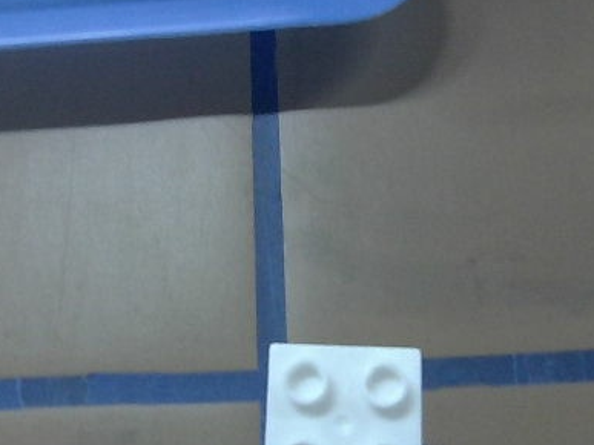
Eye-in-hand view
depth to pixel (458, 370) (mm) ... 226
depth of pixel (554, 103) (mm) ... 257
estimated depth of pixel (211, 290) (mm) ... 242
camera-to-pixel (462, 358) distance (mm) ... 227
